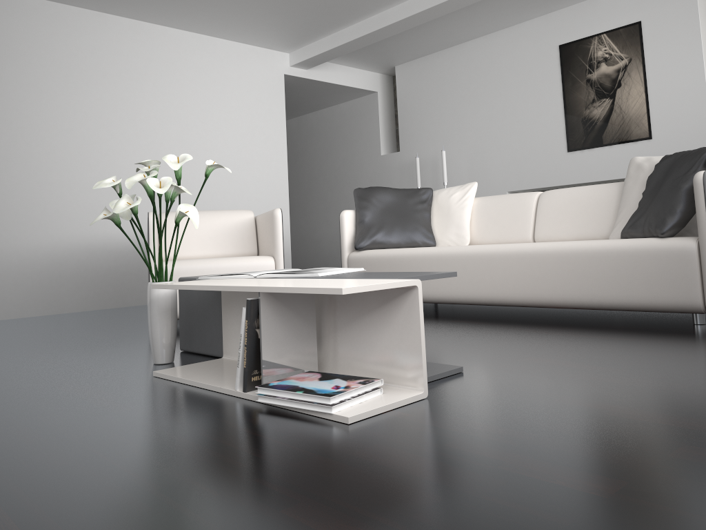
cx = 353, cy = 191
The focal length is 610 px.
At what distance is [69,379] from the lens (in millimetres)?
2106

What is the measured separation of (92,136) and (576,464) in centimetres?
478

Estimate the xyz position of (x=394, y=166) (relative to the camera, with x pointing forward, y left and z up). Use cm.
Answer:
(716, -48, 30)

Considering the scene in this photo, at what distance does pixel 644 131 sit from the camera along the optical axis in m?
5.04

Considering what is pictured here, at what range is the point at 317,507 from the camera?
0.97 metres

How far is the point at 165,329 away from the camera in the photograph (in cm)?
232

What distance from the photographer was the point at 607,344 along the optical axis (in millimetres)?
2281

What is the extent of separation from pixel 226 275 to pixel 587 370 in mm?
1292

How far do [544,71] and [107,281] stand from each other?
14.2 ft

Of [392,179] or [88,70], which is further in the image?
[392,179]

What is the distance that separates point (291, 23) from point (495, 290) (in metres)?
3.47

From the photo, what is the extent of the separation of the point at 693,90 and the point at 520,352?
141 inches

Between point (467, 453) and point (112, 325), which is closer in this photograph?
point (467, 453)

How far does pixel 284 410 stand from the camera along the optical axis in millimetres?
1562

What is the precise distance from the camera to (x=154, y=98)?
5.42 metres

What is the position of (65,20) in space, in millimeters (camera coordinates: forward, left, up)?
(4971, 2352, 1405)

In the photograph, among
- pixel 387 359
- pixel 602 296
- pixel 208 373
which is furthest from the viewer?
pixel 602 296

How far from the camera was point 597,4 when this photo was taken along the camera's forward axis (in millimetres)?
5371

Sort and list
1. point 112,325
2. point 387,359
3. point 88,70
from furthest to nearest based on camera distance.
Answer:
point 88,70, point 112,325, point 387,359

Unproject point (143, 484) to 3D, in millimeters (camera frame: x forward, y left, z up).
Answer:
(1108, 382, -532)

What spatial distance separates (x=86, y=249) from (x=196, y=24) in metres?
2.22

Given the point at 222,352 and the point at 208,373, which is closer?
the point at 208,373

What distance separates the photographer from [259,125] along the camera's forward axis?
6164 mm
